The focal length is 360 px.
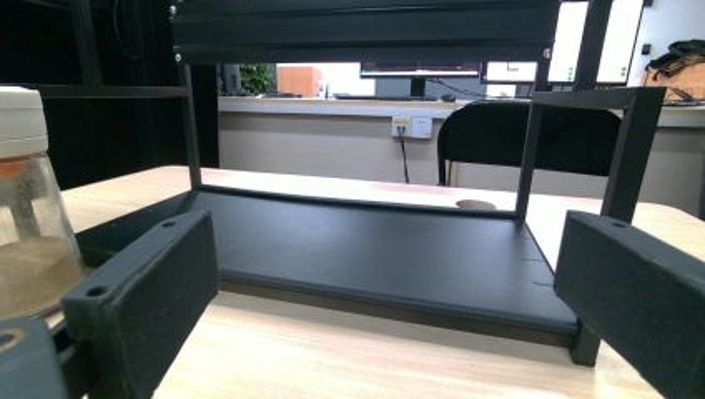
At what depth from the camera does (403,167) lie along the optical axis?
165.4 centimetres

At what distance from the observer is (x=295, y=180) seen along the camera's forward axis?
0.633m

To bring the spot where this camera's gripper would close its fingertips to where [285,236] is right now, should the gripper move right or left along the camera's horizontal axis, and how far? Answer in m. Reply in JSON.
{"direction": "left", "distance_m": 0.071}

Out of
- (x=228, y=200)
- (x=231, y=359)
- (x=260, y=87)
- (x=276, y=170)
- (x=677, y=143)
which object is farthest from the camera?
(x=260, y=87)

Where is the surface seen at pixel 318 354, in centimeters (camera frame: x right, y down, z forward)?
(-1.9, 9.0, 21.0)

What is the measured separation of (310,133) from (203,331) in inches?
61.61

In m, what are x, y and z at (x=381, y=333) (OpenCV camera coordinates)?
(0.019, 0.085, 0.230)

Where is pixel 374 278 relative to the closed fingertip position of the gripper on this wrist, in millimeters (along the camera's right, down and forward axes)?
(8, 49, 156)

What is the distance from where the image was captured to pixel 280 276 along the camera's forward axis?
0.268 meters

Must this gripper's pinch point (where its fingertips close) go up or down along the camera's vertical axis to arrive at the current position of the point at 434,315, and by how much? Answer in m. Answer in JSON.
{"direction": "down", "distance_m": 0.065}

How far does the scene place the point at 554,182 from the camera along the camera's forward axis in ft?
4.801

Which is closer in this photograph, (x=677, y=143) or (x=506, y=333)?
(x=506, y=333)

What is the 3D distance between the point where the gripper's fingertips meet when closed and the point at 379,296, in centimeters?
14.2

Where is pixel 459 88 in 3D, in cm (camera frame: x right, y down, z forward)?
(58.3, -60.3, 194.3)

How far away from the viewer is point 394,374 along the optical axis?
0.643ft

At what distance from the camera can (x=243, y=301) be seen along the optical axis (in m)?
0.266

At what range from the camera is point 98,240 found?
323mm

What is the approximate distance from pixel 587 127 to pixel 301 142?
3.989 feet

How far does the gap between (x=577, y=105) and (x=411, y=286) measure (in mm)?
154

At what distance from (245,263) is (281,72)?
13.480 ft

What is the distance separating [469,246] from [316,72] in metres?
3.910

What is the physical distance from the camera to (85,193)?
19.47 inches

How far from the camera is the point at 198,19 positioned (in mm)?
374

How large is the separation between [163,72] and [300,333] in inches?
62.90

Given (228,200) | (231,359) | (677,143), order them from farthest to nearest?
(677,143)
(228,200)
(231,359)

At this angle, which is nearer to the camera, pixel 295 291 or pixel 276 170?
pixel 295 291
